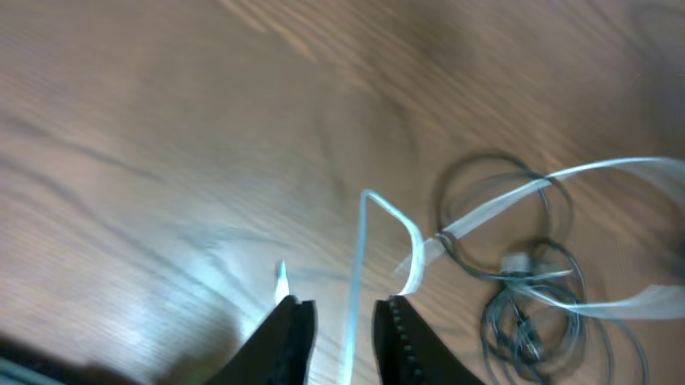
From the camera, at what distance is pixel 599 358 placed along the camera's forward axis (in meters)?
0.406

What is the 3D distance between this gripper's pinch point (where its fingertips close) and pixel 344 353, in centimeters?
30.8

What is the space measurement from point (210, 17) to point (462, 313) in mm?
414

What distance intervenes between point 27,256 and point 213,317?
0.611ft

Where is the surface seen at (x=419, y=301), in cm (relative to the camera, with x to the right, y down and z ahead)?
(8.0, 11.8, 37.9)

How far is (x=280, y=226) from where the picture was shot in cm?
36.1

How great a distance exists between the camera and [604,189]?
405mm

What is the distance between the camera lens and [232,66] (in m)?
0.354

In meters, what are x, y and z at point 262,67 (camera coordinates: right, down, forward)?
(-0.085, -0.129, 0.357)

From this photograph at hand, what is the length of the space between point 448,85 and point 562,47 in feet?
0.481

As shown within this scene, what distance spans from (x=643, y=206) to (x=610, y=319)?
140mm

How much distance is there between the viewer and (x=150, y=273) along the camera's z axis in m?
0.346

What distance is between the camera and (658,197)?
41.4 centimetres

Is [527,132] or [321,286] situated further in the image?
[527,132]

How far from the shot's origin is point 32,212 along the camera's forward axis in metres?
0.333

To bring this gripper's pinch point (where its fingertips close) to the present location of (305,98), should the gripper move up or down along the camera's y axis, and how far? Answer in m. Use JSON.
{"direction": "up", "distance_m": 0.132}

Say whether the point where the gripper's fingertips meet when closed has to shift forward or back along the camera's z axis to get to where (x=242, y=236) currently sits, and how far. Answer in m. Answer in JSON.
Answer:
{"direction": "forward", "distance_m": 0.261}

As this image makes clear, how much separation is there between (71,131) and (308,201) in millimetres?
242

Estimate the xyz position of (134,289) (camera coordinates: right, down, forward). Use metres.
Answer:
(-0.211, 0.096, 0.345)

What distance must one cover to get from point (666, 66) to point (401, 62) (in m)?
0.327

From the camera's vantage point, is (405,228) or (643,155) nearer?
(405,228)

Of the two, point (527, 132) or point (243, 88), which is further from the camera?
point (527, 132)

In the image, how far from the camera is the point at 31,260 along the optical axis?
333 mm

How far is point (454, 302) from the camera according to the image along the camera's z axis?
0.384 m

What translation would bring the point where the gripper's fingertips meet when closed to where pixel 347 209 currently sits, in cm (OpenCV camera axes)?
(0.3, -1.7, 27.4)
